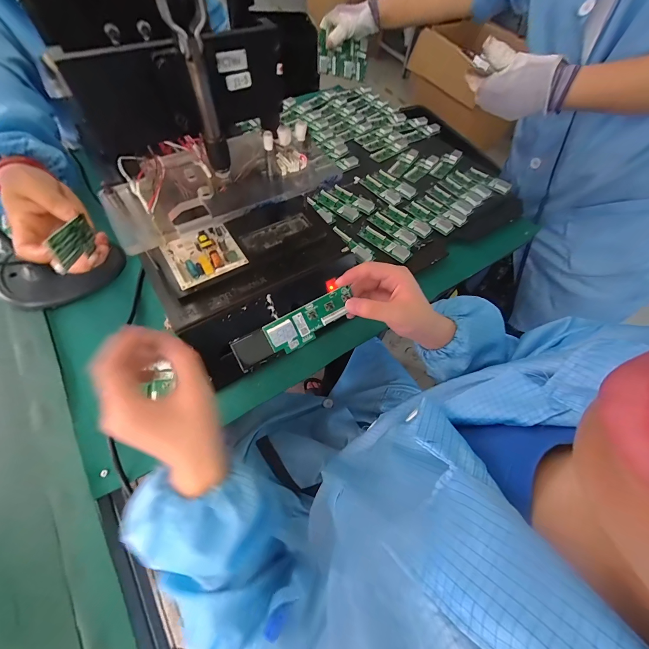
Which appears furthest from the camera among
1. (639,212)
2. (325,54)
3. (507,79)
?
(325,54)

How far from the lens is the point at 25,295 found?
1.411ft

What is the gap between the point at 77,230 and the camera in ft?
1.005

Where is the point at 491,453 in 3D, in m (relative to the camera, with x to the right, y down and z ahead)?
(0.112, 0.087, 0.199)

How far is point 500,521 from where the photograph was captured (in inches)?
5.70

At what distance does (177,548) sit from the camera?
0.745ft

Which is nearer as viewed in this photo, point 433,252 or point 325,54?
point 433,252

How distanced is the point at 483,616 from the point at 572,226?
0.730 m

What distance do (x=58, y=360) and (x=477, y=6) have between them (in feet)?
3.512

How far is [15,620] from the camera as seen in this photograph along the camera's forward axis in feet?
0.936

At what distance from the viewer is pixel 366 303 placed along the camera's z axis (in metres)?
0.309

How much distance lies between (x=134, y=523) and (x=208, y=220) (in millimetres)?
288

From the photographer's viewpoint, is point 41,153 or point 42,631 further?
point 41,153

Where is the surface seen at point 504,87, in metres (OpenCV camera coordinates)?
(0.286, -0.376, 0.471)

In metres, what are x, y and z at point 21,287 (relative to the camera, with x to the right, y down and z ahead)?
(-0.438, -0.054, 0.429)

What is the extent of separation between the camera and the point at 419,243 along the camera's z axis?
533mm

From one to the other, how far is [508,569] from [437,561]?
1.31 inches

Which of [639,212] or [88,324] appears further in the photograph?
[639,212]

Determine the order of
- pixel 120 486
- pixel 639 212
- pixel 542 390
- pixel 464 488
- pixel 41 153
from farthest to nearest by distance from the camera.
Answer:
pixel 639 212 > pixel 41 153 > pixel 120 486 > pixel 542 390 > pixel 464 488

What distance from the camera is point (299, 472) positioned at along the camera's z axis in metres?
0.495

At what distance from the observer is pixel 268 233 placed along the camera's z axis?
0.427 m

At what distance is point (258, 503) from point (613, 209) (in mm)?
765

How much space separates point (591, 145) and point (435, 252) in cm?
32.9
